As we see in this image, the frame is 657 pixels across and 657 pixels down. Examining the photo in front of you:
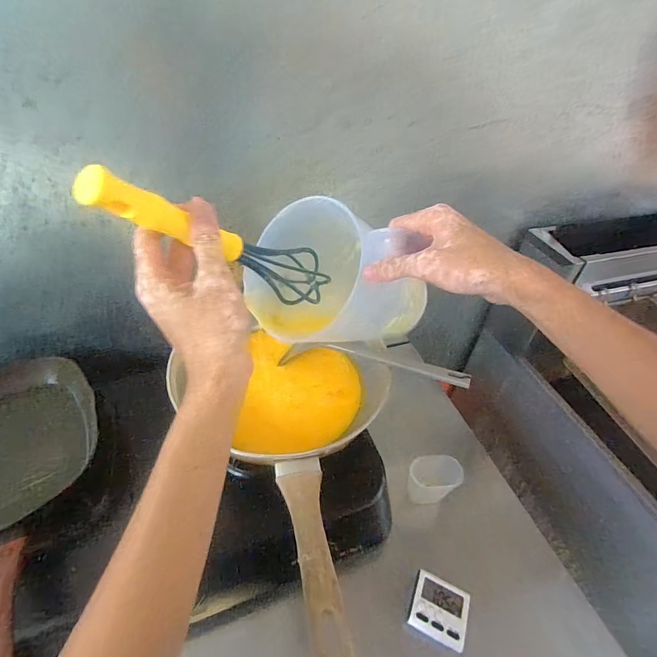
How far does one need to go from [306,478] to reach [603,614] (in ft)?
2.274

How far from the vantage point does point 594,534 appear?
731 mm

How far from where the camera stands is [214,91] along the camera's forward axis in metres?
0.430

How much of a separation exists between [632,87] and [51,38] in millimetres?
814

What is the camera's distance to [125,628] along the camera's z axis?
220 mm

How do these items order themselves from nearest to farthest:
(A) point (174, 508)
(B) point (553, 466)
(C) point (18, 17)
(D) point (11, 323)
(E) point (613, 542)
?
(A) point (174, 508), (C) point (18, 17), (D) point (11, 323), (E) point (613, 542), (B) point (553, 466)

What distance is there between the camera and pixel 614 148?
699mm

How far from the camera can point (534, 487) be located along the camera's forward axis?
0.863m

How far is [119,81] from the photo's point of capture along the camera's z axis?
0.396 meters

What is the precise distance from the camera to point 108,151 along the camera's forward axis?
43.7 centimetres

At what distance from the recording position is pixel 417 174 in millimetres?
586

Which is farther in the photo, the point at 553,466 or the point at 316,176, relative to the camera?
the point at 553,466

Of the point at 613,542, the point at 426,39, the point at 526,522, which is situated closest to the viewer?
the point at 426,39

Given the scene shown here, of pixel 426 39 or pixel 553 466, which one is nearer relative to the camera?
pixel 426 39

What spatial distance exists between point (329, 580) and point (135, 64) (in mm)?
552

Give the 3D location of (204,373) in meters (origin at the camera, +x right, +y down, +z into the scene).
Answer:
(-0.080, 0.028, 0.246)

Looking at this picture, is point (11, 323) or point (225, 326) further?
point (11, 323)

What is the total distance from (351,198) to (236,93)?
8.55 inches

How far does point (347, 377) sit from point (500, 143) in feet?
1.481

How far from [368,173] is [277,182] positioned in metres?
0.140

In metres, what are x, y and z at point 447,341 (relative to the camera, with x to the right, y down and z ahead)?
(0.295, 0.029, 0.953)

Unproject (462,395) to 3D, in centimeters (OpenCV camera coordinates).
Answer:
(35.4, 17.2, 102.2)

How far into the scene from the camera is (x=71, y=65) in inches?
14.69
